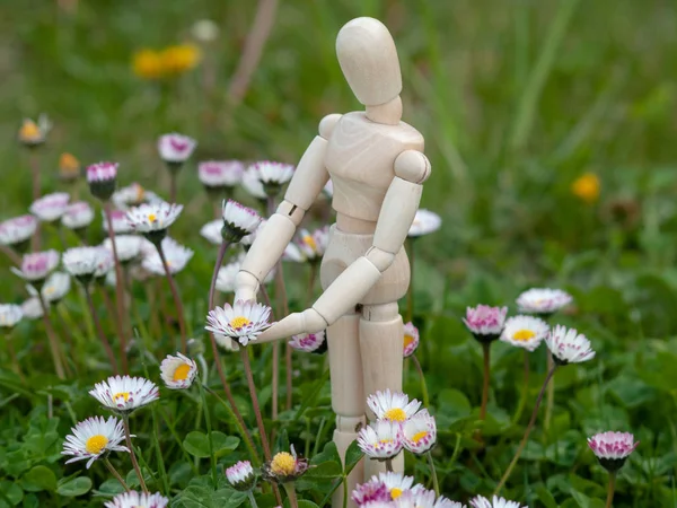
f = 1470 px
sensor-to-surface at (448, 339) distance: 24.4 inches
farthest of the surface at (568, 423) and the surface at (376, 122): the surface at (568, 423)
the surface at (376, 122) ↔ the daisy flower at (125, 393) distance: 4.6 inches
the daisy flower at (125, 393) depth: 18.3 inches
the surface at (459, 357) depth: 23.9 inches
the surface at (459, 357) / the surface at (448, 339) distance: 0.7 inches
